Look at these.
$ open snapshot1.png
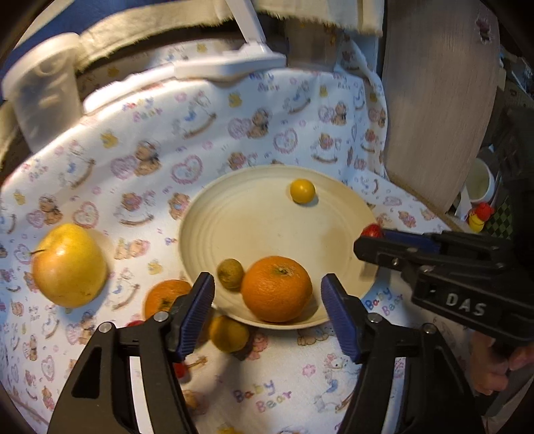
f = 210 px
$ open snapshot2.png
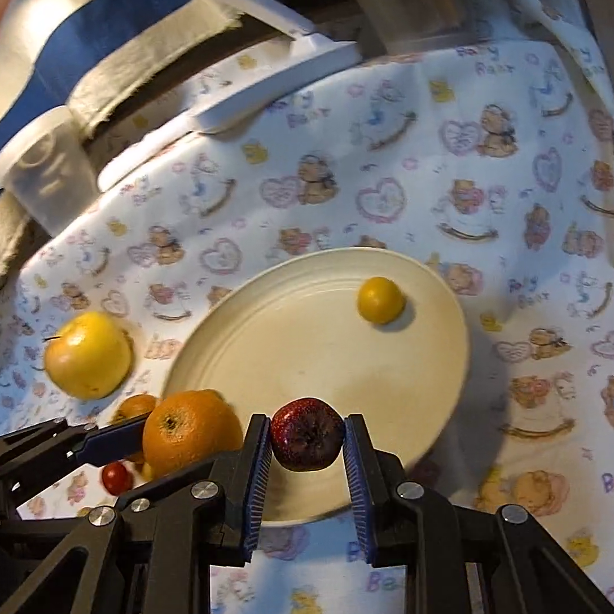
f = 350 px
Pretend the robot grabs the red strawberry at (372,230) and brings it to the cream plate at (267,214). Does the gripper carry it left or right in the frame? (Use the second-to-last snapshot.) left
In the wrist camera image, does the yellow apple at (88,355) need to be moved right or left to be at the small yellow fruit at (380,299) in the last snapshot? right
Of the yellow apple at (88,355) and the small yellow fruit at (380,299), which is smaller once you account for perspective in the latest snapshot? the small yellow fruit
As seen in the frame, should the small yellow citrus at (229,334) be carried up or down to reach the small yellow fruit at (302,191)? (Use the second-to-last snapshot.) up
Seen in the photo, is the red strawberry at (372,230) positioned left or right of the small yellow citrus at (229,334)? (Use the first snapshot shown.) right
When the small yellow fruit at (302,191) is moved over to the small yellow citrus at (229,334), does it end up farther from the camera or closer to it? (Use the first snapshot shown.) closer
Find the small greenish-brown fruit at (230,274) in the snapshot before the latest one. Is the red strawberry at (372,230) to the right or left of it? right
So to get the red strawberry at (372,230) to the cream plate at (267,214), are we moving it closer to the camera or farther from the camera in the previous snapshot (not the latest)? farther
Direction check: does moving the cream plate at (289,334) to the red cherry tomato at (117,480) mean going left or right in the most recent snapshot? left
